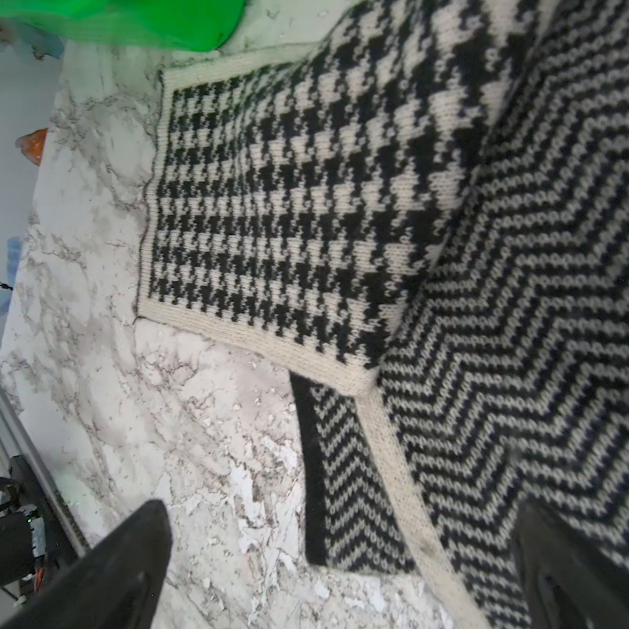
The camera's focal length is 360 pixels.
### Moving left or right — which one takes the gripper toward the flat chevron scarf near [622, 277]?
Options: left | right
right

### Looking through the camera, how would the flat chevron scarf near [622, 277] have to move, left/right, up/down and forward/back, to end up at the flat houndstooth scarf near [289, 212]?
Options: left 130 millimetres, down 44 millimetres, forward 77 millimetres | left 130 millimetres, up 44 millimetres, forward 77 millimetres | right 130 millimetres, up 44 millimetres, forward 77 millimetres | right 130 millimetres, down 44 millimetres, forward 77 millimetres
left 130 millimetres, up 44 millimetres, forward 77 millimetres

